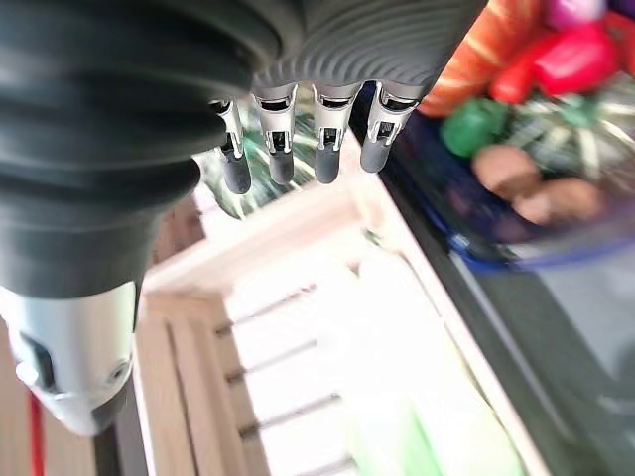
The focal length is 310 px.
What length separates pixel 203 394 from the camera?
49.8 cm

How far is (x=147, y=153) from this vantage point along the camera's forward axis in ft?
0.199

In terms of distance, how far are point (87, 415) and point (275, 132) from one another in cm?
12.9

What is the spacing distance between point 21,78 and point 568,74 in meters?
0.506

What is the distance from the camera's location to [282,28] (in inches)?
2.61

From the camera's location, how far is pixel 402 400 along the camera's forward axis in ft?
1.236

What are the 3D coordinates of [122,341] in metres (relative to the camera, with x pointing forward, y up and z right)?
(0.088, -0.025, -0.050)

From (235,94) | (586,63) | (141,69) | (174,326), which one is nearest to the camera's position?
(141,69)

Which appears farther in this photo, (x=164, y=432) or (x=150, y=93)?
(x=164, y=432)

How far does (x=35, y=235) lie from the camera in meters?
0.062

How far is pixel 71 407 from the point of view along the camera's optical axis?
0.081 meters

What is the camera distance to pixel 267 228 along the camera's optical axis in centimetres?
40.4

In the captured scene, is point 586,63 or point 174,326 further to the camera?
point 174,326

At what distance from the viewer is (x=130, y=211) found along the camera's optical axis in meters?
0.067

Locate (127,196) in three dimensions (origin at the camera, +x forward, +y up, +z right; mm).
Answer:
(65, 12, -36)

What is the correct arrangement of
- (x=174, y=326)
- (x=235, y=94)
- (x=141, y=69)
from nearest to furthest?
1. (x=141, y=69)
2. (x=235, y=94)
3. (x=174, y=326)

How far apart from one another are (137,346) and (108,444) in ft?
0.396

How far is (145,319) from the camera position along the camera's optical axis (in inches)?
18.09

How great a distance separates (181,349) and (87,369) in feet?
1.497

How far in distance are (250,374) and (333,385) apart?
0.145 meters

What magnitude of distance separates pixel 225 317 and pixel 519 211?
0.480 meters

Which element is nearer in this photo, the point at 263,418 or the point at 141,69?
the point at 141,69

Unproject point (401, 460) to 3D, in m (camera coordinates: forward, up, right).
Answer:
(0.365, -0.239, 0.114)
